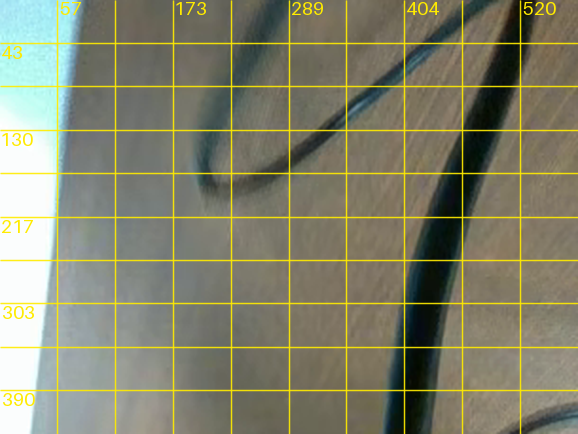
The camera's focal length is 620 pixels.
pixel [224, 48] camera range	34 cm.
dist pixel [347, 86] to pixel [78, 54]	20 cm.
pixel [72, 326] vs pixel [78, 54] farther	Pixel [72, 326].
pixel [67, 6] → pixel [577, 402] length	36 cm.
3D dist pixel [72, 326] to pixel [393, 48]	38 cm.
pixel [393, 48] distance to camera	28 cm.
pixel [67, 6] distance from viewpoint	40 cm.
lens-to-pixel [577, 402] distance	27 cm.
